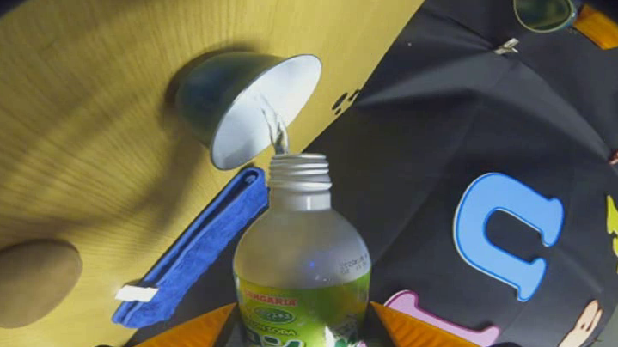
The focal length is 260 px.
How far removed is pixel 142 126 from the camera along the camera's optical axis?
0.423 feet

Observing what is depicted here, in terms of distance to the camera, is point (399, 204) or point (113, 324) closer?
point (113, 324)

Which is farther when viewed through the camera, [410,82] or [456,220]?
[410,82]

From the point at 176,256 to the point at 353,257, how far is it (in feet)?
0.789

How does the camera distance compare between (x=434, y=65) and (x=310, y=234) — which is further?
(x=434, y=65)

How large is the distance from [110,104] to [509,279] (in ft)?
2.073

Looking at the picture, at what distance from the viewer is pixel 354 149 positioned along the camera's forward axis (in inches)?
21.57

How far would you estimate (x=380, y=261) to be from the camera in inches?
16.33

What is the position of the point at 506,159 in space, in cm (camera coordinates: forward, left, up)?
(51.5, -50.8, 7.4)

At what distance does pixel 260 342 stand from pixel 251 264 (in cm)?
5.0

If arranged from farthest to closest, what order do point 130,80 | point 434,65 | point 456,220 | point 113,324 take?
point 434,65 → point 456,220 → point 113,324 → point 130,80

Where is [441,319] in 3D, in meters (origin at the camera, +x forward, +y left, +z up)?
(0.342, -0.242, -0.277)

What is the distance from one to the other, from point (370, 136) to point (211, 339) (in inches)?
21.40

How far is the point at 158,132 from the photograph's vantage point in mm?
147

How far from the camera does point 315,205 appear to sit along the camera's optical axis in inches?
4.40

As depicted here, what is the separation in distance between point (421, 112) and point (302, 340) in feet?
2.088

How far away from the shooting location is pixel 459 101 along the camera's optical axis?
21.70 inches

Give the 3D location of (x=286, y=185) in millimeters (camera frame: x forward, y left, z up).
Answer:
(110, 9, -6)

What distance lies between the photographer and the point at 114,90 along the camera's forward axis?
3.58 inches

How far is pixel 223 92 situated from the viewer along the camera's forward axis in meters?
0.114

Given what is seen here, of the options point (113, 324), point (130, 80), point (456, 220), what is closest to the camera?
point (130, 80)

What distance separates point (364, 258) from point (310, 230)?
30 mm

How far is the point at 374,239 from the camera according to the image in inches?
17.26
